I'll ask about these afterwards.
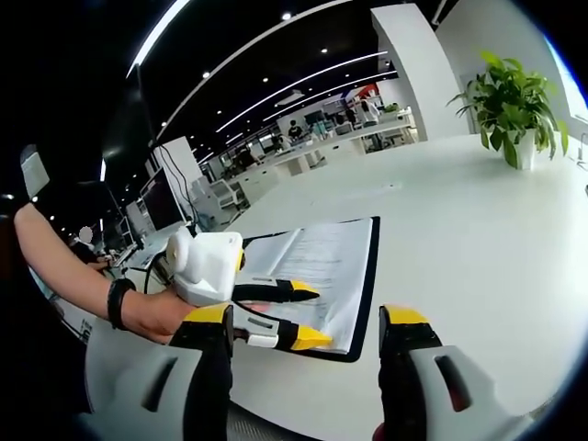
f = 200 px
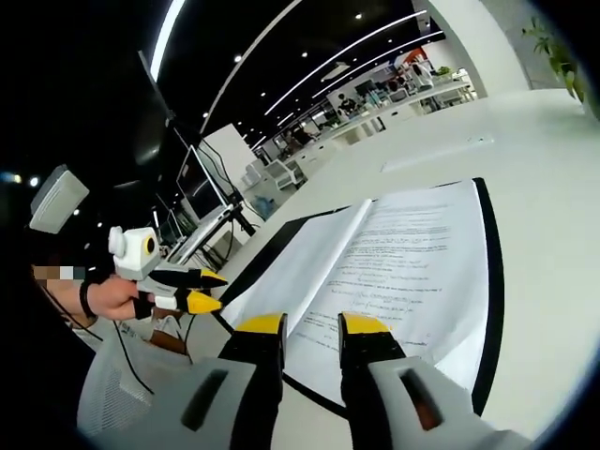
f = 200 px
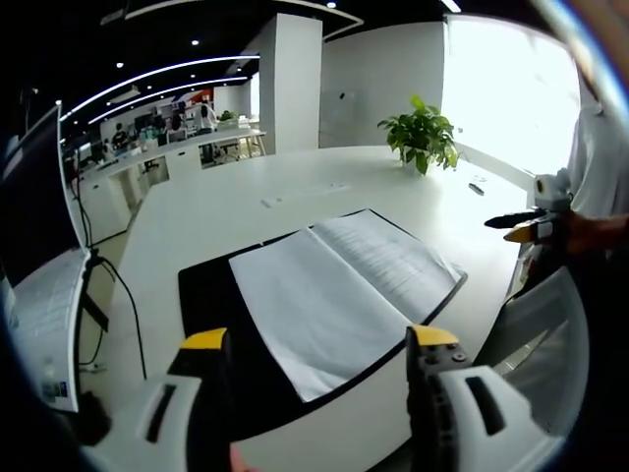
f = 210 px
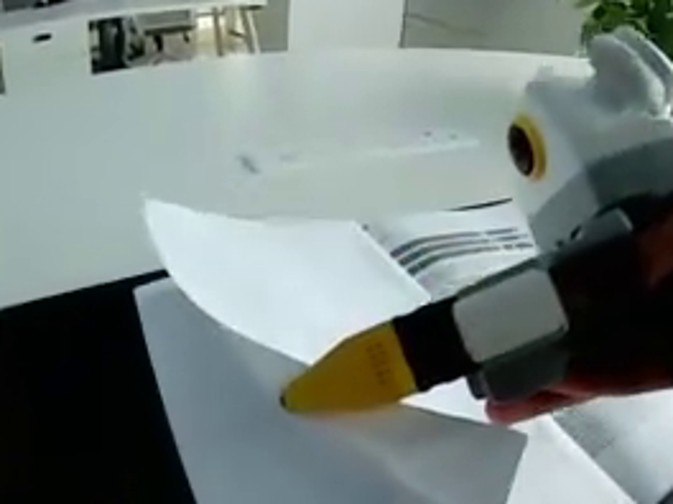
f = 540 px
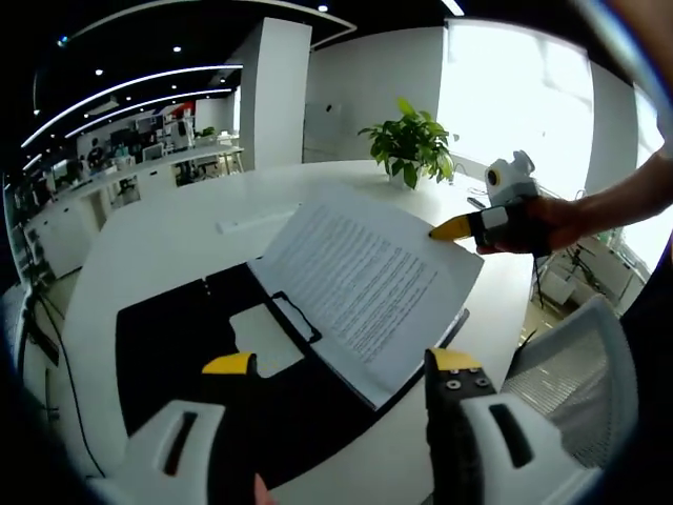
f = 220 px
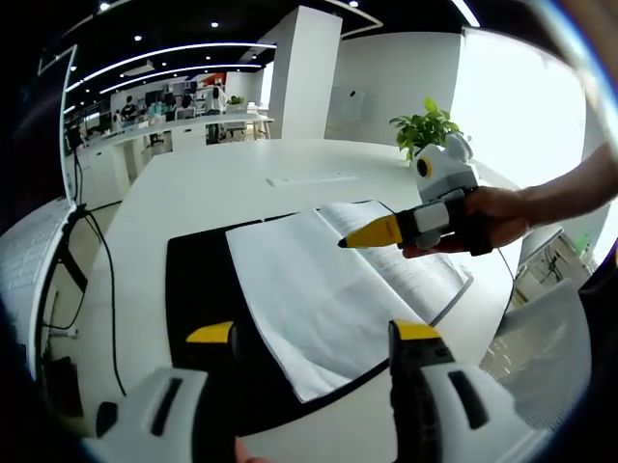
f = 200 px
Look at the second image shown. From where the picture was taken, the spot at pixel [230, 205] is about 0.59 m away.
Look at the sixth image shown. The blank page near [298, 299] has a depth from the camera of 0.25 m.
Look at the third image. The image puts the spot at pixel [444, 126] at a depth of 0.71 m.
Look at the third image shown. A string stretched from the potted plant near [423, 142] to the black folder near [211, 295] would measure 0.91 m.
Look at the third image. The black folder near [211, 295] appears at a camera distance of 0.30 m.
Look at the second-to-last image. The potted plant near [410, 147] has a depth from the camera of 0.74 m.
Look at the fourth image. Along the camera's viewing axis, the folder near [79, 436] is 0.25 m out.
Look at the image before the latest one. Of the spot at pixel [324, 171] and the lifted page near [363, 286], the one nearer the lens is the lifted page near [363, 286].
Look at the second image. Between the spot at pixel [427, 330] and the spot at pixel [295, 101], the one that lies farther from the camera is the spot at pixel [295, 101].
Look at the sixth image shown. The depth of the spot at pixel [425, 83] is 1.84 m.
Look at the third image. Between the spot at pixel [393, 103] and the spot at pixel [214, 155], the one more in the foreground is the spot at pixel [393, 103].
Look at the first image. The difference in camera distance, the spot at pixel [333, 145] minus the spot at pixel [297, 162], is -1.00 m.
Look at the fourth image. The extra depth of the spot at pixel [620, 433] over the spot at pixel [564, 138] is 0.07 m.
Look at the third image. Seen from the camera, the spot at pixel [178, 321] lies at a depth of 0.25 m.
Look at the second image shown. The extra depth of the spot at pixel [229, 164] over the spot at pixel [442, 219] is 3.96 m.
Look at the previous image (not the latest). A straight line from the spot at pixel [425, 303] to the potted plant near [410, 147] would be 0.71 m long.
